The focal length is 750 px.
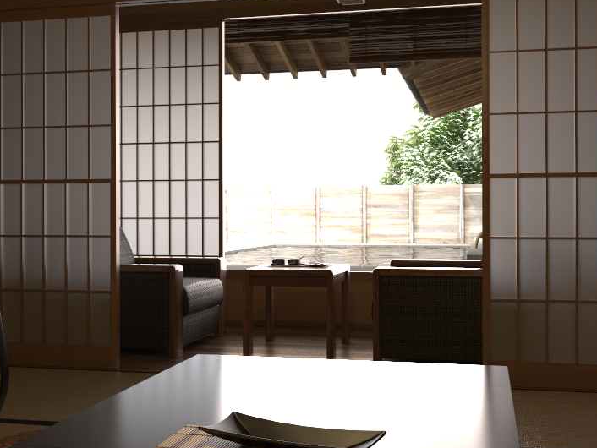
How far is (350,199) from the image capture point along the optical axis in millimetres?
11552

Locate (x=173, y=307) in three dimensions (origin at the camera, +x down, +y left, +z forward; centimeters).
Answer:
(47, 71, 428)

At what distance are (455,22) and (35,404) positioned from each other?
3.70 metres

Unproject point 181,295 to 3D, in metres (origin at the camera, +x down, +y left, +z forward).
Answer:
(0.41, 0.68, 4.37)

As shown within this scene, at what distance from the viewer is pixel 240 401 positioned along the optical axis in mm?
1862

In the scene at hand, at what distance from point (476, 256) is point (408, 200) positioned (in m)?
5.24

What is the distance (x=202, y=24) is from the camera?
18.5ft

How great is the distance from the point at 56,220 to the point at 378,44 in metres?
3.92

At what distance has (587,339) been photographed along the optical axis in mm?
6121

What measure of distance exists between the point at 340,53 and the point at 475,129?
8766mm

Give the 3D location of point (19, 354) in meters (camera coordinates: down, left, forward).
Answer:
(0.71, 1.52, 4.15)

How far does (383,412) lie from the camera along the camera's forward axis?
5.70 ft

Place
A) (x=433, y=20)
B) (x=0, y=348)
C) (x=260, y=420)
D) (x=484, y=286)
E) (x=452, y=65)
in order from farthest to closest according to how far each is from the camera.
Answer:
(x=452, y=65) > (x=433, y=20) > (x=484, y=286) > (x=0, y=348) > (x=260, y=420)

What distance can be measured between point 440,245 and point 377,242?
1.19 m

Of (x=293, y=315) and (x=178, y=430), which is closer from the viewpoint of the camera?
(x=178, y=430)

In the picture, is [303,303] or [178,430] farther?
[303,303]

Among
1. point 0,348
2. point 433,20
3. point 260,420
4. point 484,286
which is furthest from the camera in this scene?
point 433,20

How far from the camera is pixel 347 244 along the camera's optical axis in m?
11.0

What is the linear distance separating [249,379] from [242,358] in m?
0.31

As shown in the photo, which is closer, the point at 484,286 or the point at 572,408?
the point at 572,408

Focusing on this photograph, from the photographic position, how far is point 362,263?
7.25m

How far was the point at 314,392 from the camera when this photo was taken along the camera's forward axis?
1.94m

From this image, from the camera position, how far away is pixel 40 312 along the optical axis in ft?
23.5
